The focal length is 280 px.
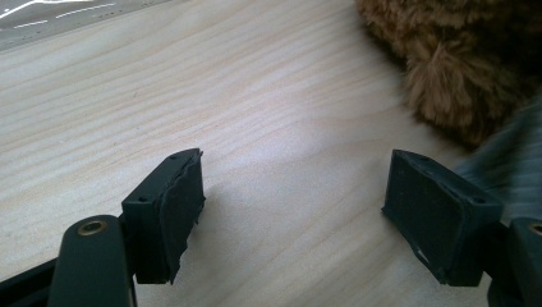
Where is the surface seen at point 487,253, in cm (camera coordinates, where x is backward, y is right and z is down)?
(-6.0, 4.7, 2.2)

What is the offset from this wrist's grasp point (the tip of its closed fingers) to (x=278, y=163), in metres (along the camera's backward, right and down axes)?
(-0.001, -0.007, -0.004)

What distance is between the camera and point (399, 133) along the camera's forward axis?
4.76 inches

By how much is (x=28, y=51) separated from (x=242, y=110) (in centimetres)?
12.2

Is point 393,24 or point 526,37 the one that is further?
point 393,24

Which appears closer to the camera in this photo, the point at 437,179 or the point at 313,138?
the point at 437,179

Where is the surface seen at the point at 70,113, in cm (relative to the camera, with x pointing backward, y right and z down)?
(-12.7, -9.2, -1.9)

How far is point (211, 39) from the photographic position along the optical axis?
151mm

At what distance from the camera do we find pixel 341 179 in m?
0.11

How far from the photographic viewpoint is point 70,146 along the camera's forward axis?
0.12 m

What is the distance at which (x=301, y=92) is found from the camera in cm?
13.3

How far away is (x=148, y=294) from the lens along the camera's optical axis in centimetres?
9.0

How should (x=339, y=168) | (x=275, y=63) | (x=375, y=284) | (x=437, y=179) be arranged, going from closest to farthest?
(x=437, y=179) < (x=375, y=284) < (x=339, y=168) < (x=275, y=63)

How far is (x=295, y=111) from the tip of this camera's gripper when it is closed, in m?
0.03

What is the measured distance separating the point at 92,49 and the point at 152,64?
0.04m

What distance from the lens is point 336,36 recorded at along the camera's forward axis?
15.2 centimetres

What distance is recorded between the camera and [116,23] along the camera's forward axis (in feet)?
0.52

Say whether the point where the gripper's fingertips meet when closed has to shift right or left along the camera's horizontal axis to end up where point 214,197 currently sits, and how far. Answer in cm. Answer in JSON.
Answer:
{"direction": "left", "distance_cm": 3.1}

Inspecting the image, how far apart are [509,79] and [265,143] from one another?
0.09m

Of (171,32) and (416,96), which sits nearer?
(416,96)

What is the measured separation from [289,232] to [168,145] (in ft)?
0.20

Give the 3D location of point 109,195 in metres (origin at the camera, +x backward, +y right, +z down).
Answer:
(-0.107, -0.063, 0.016)

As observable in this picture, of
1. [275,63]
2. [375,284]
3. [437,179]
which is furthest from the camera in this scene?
[275,63]

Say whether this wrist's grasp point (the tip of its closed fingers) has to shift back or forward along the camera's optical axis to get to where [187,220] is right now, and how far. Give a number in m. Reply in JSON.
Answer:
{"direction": "back", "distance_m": 0.035}

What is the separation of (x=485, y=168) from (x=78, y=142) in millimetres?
157

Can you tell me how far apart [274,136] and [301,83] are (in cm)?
3.3

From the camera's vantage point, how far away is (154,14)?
0.16 metres
